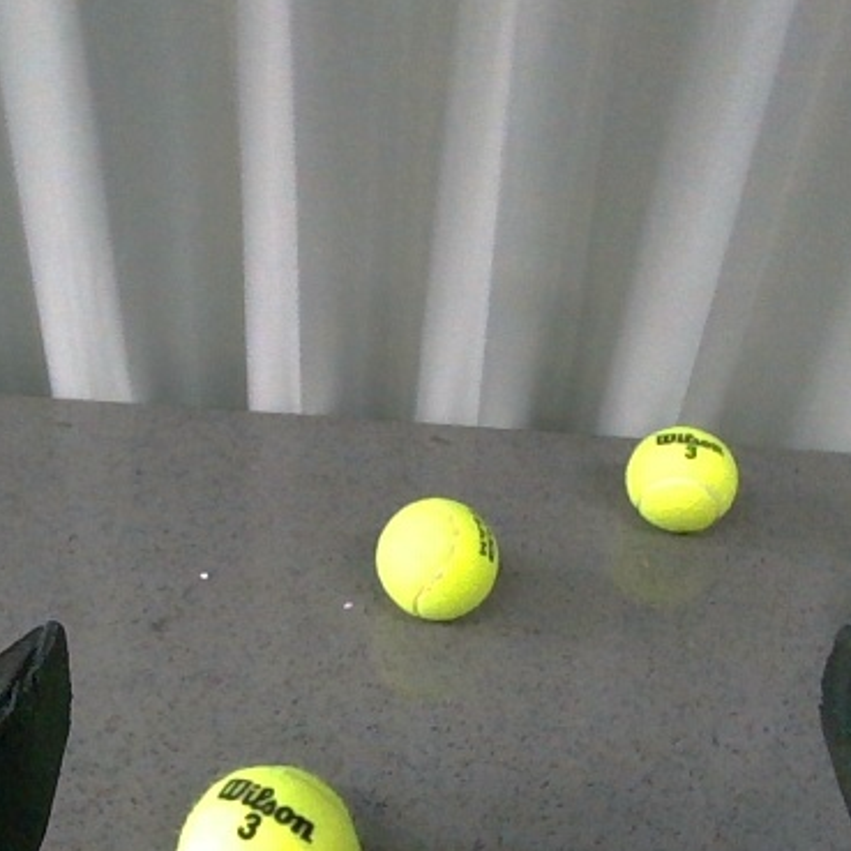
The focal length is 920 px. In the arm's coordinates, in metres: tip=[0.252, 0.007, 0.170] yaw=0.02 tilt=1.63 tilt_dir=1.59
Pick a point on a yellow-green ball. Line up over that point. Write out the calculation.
Yellow-green ball: at (270, 847)
Where the gripper would land: below the image
Error right in the image ≈ -0.031 m
Error up in the image ≈ 0.145 m
Image right, in the arm's axes = (cos(yaw), sin(yaw)) = (cos(0.02), sin(0.02)) = (1.000, 0.020)
Image up, in the arm's axes = (-sin(yaw), cos(yaw)) = (-0.020, 1.000)
Move = error right × image right + error up × image up = -0.031 × (1.000, 0.020) + 0.145 × (-0.020, 1.000) = (-0.034, 0.144) m
New position = tip + move = (0.252, 0.007) + (-0.034, 0.144) = (0.218, 0.151) m
Length of the move = √((-0.034)² + 0.144²) = 0.148 m
Lined up before moving (within 0.02 m)? 0.148 ≥ 0.02, so no
